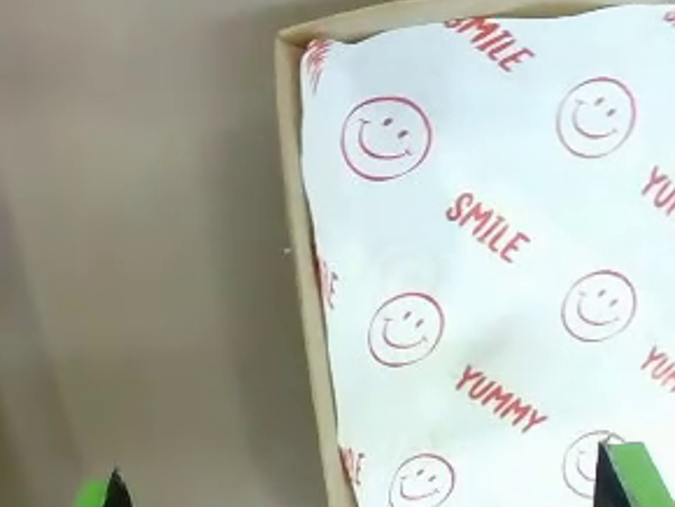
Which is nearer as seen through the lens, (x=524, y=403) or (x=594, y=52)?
(x=594, y=52)

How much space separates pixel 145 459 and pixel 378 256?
75 mm

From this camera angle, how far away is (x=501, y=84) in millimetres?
165

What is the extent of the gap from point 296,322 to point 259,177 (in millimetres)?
33

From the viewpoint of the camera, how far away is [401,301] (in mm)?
182

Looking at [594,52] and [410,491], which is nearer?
[594,52]

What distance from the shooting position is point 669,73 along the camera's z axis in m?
0.167

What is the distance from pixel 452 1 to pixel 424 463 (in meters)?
0.109

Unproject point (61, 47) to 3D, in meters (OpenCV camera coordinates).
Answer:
(-0.056, -0.041, 0.161)

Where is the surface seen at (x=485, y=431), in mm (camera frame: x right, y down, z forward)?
(35, 43, 196)

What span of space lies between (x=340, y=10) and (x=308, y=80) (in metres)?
0.018

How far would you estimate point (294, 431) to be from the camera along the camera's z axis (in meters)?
0.194

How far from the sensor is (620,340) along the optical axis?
0.189 metres

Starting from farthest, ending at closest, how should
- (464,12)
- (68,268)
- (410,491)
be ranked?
(410,491), (68,268), (464,12)

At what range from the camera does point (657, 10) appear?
0.530 feet

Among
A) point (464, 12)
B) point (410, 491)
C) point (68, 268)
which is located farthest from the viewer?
point (410, 491)

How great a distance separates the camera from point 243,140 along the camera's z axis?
170 mm

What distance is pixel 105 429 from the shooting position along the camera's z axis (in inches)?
7.57

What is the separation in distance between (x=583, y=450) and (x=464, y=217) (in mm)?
70

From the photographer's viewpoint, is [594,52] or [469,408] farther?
[469,408]

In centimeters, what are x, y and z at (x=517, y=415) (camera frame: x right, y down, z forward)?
(4.3, 3.9, 19.5)

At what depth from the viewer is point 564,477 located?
202 mm

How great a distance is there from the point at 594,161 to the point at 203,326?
0.092 meters
